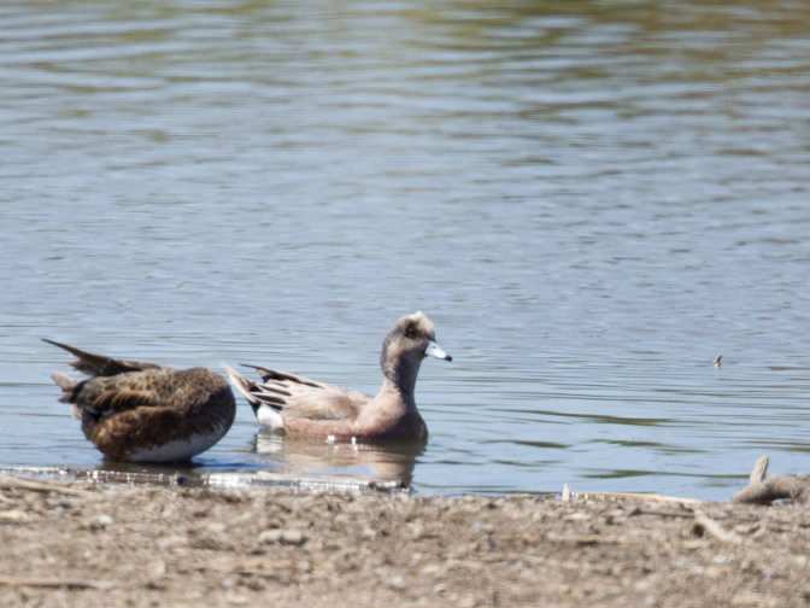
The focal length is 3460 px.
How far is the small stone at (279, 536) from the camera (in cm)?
1355.5
